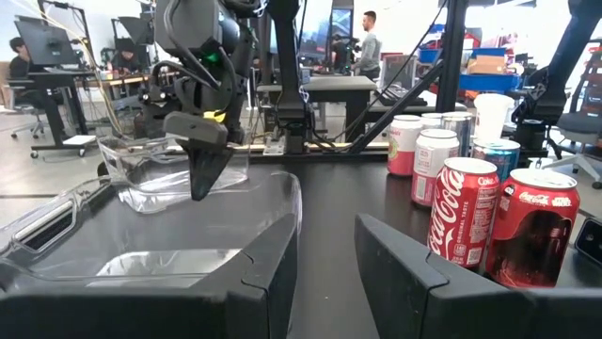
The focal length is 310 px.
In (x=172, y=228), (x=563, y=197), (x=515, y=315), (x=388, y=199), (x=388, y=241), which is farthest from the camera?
(x=388, y=199)

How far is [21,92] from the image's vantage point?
139.37 inches

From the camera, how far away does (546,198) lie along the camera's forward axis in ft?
0.92

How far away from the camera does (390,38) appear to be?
13.009 feet

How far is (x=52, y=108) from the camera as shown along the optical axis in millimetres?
3699

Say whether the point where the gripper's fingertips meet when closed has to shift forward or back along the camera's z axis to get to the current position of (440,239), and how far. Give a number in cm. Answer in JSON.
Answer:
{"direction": "forward", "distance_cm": 25.1}

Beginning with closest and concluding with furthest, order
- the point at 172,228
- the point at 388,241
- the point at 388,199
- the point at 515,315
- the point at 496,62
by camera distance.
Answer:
the point at 515,315, the point at 388,241, the point at 172,228, the point at 388,199, the point at 496,62

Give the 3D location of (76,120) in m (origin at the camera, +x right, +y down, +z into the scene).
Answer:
(-3.077, -0.721, 4.088)

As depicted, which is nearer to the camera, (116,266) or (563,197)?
(563,197)

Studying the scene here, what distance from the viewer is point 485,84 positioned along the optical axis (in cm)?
486.8

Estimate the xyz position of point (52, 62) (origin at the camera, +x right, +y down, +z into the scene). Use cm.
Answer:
(-285.2, -125.4, 341.9)

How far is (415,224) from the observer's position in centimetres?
46.9

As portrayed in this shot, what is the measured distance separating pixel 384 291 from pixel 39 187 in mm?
3910

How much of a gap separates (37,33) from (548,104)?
4518 millimetres

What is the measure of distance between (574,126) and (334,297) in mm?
4139

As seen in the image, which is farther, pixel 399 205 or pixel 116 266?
pixel 399 205

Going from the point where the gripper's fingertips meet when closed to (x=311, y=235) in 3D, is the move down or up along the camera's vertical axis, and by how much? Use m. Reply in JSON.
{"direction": "down", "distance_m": 0.071}

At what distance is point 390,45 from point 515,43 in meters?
1.83

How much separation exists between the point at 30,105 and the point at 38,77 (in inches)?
15.17

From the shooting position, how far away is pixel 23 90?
3.53m

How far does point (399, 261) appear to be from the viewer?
0.230 ft

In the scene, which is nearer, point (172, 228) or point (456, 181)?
point (456, 181)

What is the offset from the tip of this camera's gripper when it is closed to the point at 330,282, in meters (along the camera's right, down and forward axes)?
(0.021, 0.106, 0.240)

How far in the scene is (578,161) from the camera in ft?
10.26

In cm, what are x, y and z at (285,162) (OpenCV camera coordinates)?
(-4.6, -2.7, 76.8)

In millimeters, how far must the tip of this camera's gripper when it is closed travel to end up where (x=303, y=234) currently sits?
345

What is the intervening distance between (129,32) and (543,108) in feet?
13.84
